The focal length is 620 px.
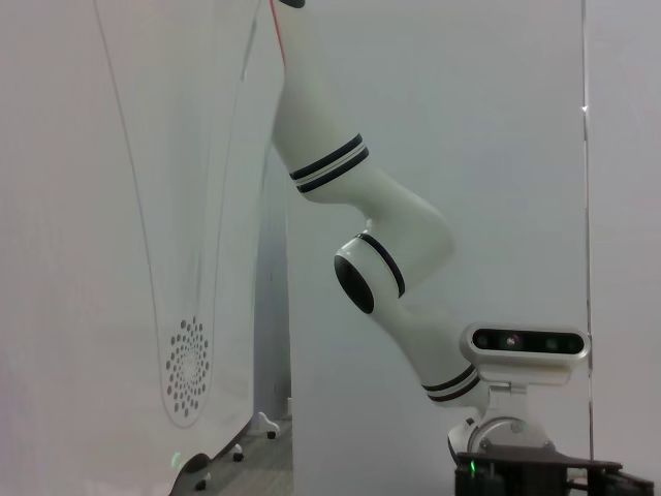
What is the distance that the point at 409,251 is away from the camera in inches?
21.58

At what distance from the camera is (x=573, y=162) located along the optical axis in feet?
2.729

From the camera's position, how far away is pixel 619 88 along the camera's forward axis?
811 mm

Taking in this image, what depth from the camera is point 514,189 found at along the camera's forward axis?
33.64 inches

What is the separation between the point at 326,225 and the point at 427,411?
0.307m

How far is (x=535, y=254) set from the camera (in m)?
0.852

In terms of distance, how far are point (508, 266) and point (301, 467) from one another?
17.35 inches

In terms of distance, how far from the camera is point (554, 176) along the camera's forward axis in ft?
2.755

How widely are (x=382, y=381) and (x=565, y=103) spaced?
0.461 meters

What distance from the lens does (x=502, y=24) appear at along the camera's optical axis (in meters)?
0.846

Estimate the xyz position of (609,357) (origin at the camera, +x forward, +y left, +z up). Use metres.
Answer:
(0.832, -0.359, -0.142)

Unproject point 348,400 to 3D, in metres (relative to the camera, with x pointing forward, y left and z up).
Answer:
(0.937, -0.017, -0.226)

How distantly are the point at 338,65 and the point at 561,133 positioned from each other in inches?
12.81

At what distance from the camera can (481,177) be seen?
0.865 metres

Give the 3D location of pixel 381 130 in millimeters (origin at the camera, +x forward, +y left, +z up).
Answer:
(899, -64, 171)

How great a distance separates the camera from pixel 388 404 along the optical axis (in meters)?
0.920

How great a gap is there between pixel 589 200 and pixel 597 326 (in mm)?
166

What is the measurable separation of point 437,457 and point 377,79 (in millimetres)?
550
